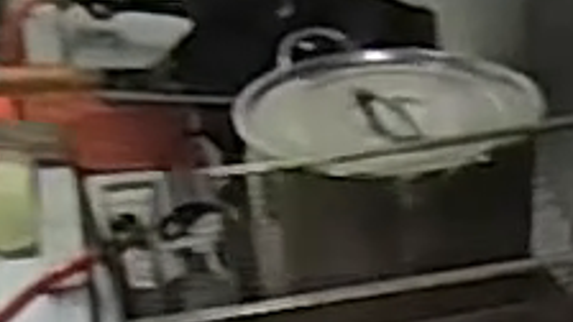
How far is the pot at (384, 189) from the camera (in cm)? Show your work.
Opposite edges: (230, 112), (545, 112)
Actual span ≈ 27.2 cm
Span in pixels = 545 − 230 = 315 px
Focal length ≈ 1480 px
Distance from the camera = focal length × actual span ÷ span in pixels = 1480 × 27.2 ÷ 315 = 127.8 cm
